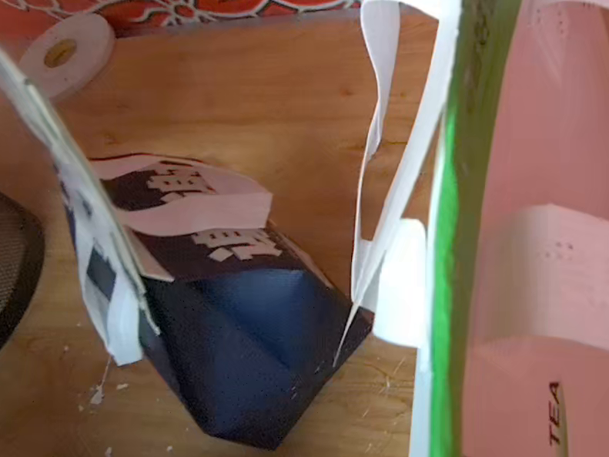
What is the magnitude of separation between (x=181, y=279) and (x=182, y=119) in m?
0.350

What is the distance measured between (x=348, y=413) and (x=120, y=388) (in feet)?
0.621

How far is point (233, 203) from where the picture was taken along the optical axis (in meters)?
0.304

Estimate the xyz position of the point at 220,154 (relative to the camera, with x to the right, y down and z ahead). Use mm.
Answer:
(-71, -67, 524)

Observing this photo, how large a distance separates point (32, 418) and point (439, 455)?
0.478 metres

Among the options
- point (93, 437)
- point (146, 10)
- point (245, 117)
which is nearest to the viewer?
point (93, 437)

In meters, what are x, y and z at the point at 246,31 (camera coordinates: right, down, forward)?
(-0.056, -0.199, 0.587)

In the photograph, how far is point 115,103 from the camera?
24.59 inches

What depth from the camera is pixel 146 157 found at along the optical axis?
13.11 inches

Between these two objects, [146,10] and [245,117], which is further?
[146,10]

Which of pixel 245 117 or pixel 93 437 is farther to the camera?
pixel 245 117

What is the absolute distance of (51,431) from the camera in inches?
18.47

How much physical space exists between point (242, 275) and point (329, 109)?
25.1cm

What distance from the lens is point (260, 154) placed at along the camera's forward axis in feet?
1.644

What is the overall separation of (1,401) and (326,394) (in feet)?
0.923

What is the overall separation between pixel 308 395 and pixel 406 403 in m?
0.064

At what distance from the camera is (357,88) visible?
1.586ft

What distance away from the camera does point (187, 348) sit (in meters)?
0.290

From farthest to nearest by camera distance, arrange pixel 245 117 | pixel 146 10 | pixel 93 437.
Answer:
1. pixel 146 10
2. pixel 245 117
3. pixel 93 437

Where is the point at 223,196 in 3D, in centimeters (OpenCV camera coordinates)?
(-3.9, -1.7, 30.4)

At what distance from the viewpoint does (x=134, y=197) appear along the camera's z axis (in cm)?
28.7

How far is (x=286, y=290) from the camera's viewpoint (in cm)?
29.5
